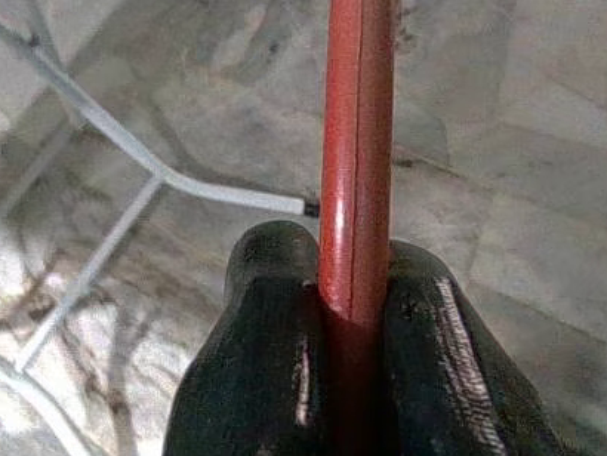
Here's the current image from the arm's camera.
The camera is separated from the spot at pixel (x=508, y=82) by 0.974 metres.
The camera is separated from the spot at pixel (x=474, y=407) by 0.058 metres.
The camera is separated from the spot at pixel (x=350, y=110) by 0.073 metres.
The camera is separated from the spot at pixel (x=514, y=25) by 1.030 metres.
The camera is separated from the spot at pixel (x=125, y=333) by 0.900 metres.
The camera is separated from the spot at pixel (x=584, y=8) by 1.016 metres.
